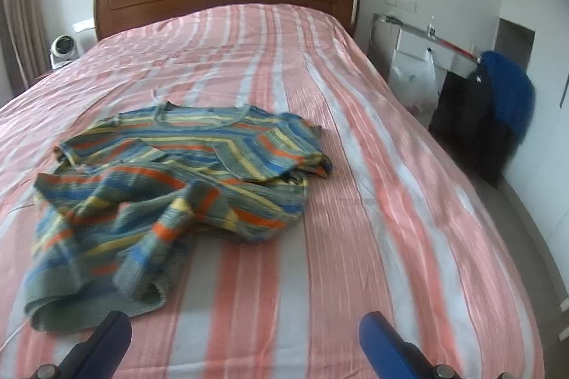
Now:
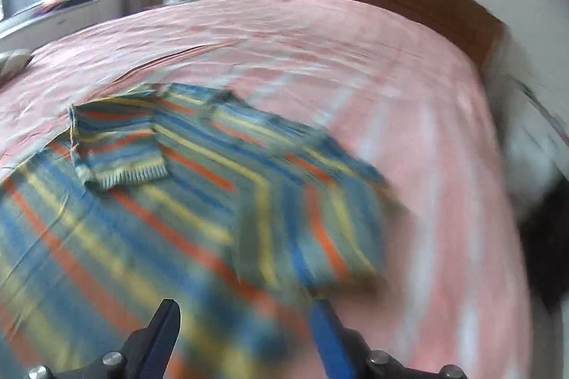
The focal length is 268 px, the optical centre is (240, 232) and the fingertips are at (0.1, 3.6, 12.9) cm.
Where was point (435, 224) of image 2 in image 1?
[346, 128]
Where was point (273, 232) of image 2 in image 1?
[251, 161]
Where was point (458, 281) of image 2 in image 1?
[381, 153]
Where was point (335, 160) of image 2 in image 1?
[266, 118]
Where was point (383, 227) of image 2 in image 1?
[313, 138]
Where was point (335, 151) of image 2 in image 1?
[263, 113]
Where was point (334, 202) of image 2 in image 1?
[278, 136]
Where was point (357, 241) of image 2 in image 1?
[303, 148]
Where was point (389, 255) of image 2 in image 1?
[325, 150]
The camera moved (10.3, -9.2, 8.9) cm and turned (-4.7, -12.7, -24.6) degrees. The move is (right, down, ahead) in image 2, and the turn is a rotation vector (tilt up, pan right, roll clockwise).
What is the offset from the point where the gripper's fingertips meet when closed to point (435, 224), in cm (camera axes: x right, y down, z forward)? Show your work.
In image 1: (346, 128)
Lens distortion: too large to triangulate
Depth by eye ~ 25.7 cm
Right of the camera ~ 23.1 cm
Down from the camera ~ -0.9 cm
From the fingertips = (right, down, depth) - fingertips = (23.1, -0.9, 25.7) - (0.1, 3.6, 12.9) = (23.0, -4.5, 12.8) cm
Between the fingers? no
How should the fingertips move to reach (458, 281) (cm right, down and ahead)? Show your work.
In image 1: (381, 153)
Lens distortion: too large to triangulate
Depth by eye ~ 21.6 cm
Right of the camera ~ 23.7 cm
Down from the camera ~ 5.4 cm
From the fingertips = (right, down, depth) - fingertips = (23.7, 5.4, 21.6) - (0.1, 3.6, 12.9) = (23.6, 1.8, 8.7) cm
Between the fingers? no
